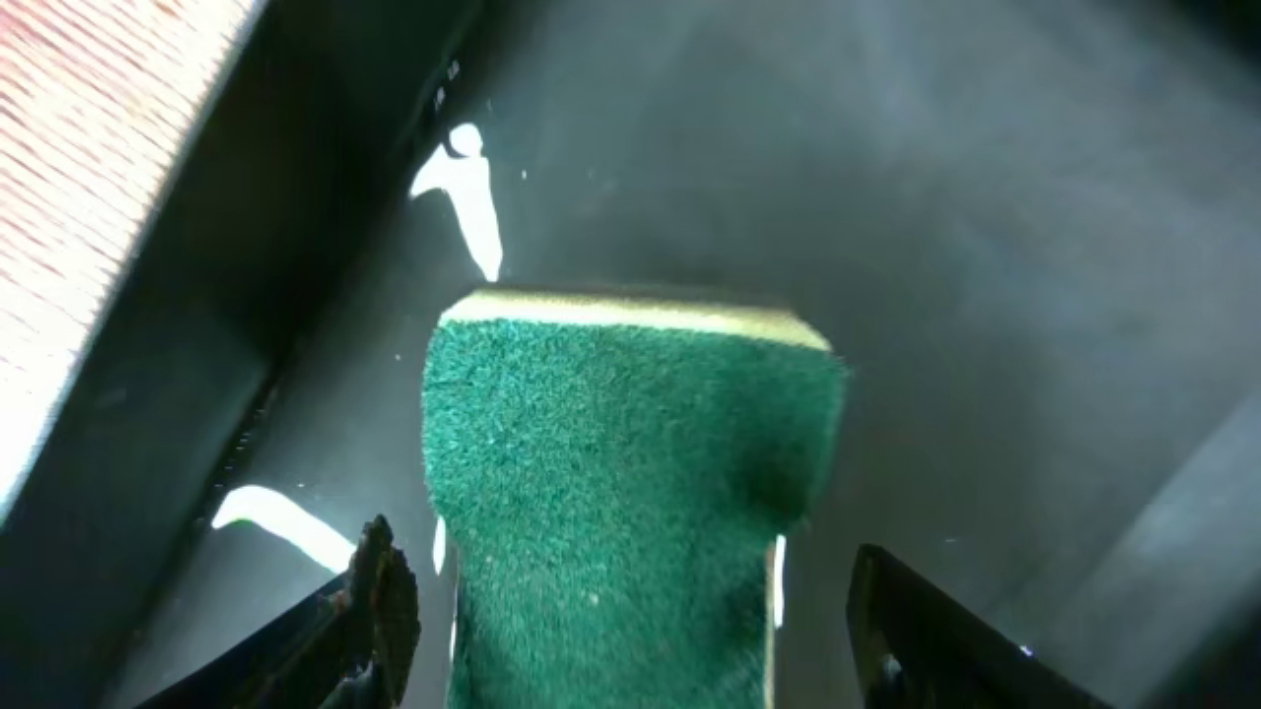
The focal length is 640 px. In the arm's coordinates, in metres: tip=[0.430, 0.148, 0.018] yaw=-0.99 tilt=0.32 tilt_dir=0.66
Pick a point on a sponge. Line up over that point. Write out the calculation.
Sponge: at (633, 414)
Going straight down, the gripper lands at: (626, 582)
Offset right in the picture ≈ 0.001 m
Offset up in the picture ≈ 0.027 m
Picture right, in the arm's axes = (cos(yaw), sin(yaw)) = (cos(-0.99), sin(-0.99)) = (0.549, -0.836)
Picture up, in the arm's axes = (-sin(yaw), cos(yaw)) = (0.836, 0.549)
Move = offset right × picture right + offset up × picture up = 0.001 × (0.549, -0.836) + 0.027 × (0.836, 0.549) = (0.023, 0.014) m
New position = tip + move = (0.430, 0.148) + (0.023, 0.014) = (0.453, 0.162) m
Length of the move = √(0.023² + 0.014²) = 0.027 m
Lined up before moving (within 0.02 m)? 0.027 ≥ 0.02, so no
